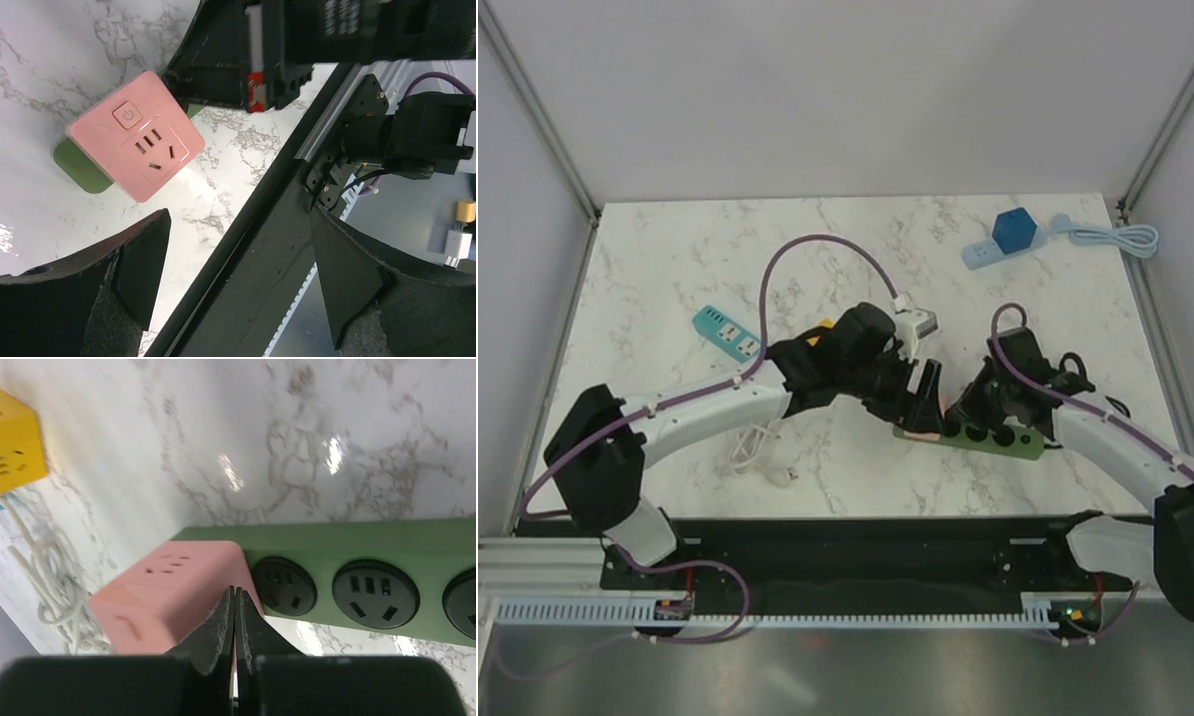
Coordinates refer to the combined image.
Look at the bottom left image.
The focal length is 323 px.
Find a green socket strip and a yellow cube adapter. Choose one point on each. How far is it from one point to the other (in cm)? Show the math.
Green socket strip: at (372, 541), depth ≈ 13.9 cm
Yellow cube adapter: at (6, 441), depth ≈ 24.1 cm
Offset across the image ≈ 24.7 cm
Depth offset = 24.1 - 13.9 = 10.2 cm
Total distance = √(offset across the image² + depth offset²) = √(24.7² + 10.2²) = 26.7 cm
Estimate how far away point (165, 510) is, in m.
0.231
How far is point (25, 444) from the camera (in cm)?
25.5
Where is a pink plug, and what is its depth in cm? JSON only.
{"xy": [166, 592], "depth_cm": 14.0}
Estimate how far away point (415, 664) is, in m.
0.034
